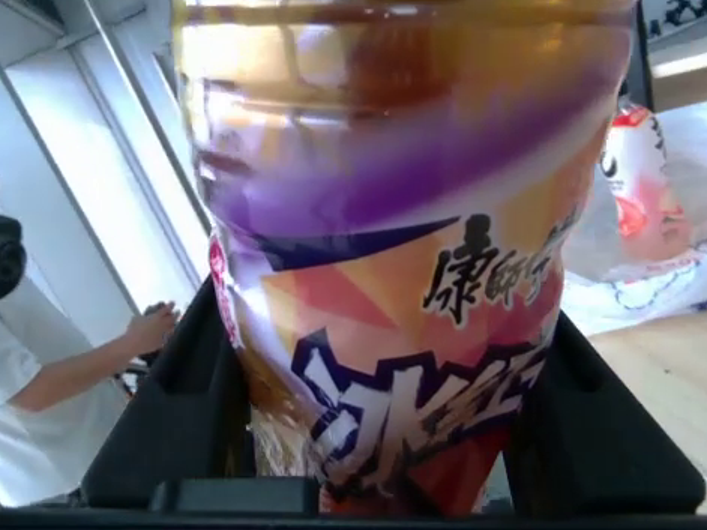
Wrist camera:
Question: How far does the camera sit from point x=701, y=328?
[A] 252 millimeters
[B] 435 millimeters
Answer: B

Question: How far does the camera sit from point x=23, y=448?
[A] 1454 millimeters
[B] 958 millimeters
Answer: B

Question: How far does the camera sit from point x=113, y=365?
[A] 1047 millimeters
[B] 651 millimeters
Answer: A

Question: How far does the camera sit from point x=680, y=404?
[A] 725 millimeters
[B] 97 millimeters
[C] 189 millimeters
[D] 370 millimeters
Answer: D

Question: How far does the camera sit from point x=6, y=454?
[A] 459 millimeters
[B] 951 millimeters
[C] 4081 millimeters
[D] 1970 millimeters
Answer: B

